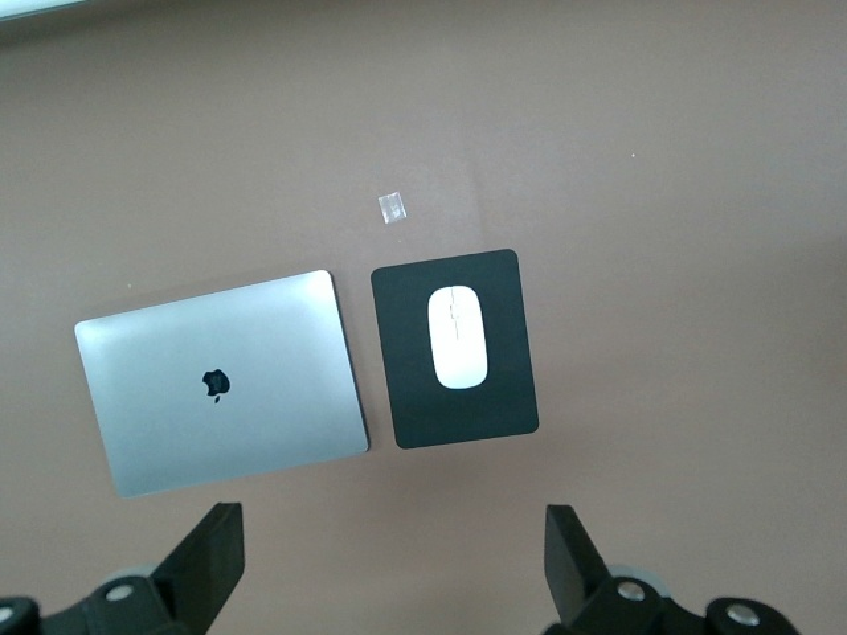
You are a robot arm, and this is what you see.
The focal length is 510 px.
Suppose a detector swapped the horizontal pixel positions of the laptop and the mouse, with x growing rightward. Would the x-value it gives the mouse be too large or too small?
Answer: too small
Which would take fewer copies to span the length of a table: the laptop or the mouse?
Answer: the laptop
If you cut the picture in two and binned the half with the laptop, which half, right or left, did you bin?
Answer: left
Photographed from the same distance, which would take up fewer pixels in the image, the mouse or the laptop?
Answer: the mouse
